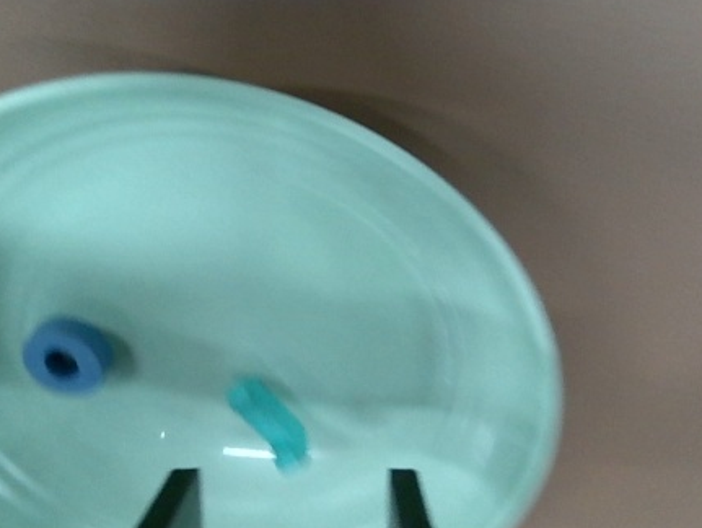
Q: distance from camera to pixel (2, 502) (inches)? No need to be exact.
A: 8
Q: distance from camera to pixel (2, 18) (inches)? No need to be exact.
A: 6
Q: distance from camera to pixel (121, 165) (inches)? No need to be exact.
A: 6
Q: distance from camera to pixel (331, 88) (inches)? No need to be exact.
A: 6
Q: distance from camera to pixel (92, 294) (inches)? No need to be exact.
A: 7
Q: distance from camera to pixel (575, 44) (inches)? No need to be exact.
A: 6
